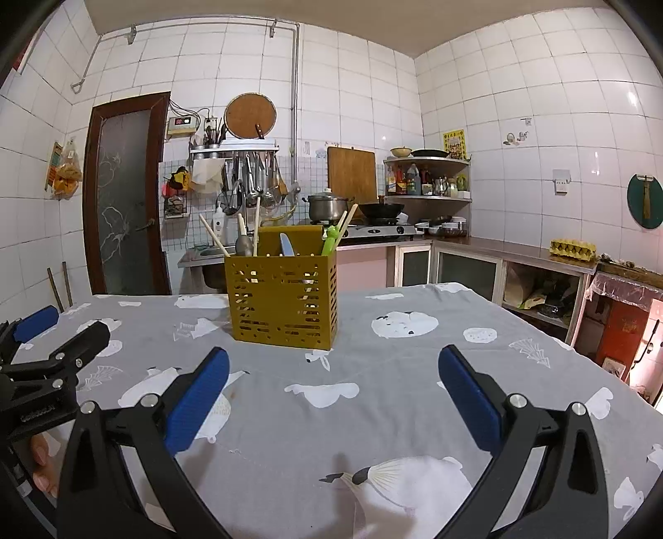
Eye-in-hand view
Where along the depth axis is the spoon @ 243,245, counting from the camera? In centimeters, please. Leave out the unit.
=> 38.2
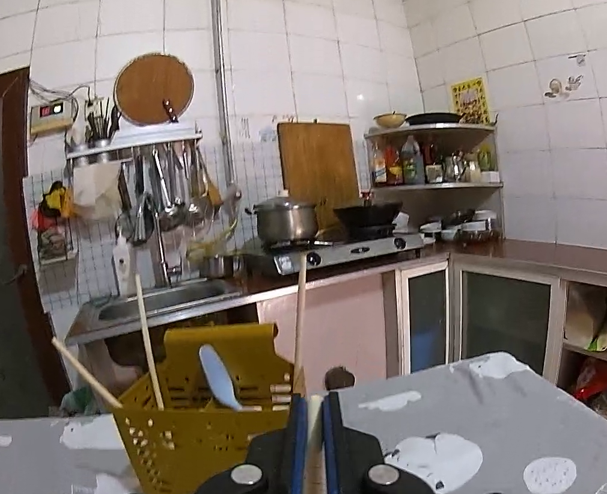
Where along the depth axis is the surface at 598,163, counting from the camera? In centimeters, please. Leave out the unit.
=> 131.0
